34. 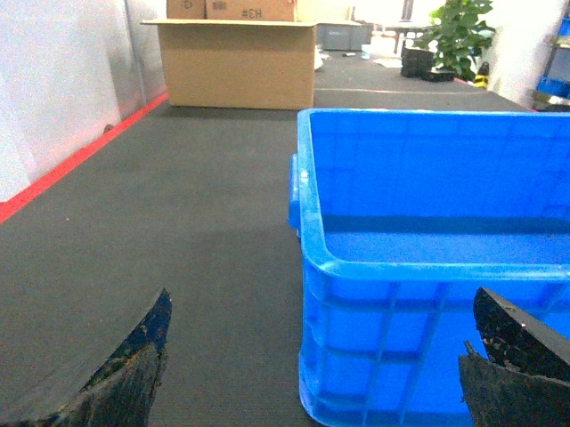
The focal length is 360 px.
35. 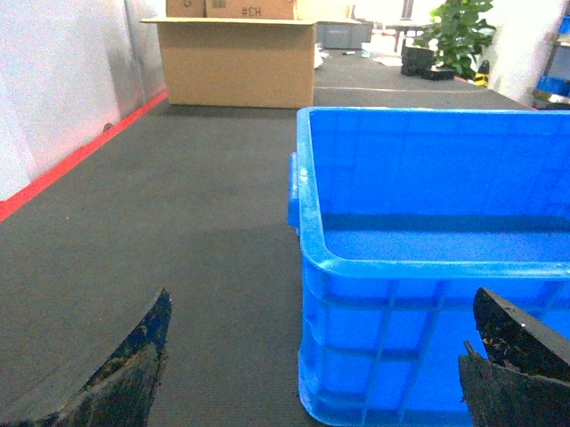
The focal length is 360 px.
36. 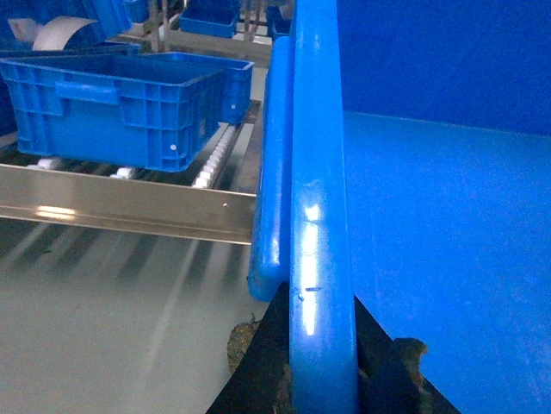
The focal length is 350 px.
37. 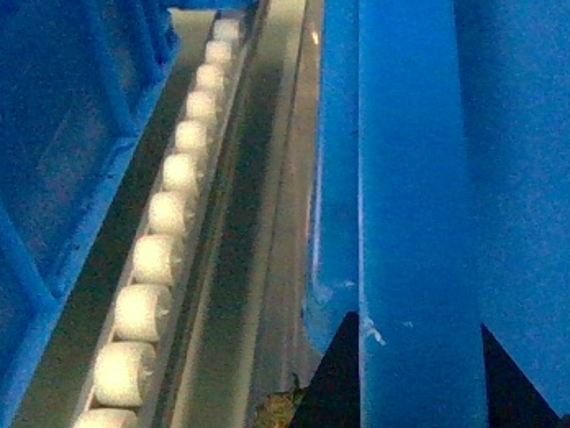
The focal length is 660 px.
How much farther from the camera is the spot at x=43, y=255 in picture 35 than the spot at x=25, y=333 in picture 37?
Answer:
15 centimetres
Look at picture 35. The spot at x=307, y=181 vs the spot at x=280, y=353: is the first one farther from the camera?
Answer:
no
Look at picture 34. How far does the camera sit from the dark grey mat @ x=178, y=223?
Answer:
~54 centimetres
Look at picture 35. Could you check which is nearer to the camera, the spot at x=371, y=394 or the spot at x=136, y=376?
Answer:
the spot at x=136, y=376
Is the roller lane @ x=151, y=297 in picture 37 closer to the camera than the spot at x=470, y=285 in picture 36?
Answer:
no
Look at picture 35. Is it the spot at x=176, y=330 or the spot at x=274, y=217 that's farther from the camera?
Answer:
the spot at x=274, y=217
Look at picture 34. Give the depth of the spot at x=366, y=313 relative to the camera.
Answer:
~22 centimetres
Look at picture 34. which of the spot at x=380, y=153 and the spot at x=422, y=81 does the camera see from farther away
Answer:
the spot at x=422, y=81
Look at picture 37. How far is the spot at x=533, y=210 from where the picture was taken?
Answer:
~26 centimetres
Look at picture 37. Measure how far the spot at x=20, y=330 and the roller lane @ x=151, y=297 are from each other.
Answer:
~7 centimetres
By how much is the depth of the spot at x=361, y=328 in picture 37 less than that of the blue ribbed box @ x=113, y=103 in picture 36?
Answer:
48 centimetres
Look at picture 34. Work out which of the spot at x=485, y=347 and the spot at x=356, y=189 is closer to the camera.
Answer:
the spot at x=485, y=347
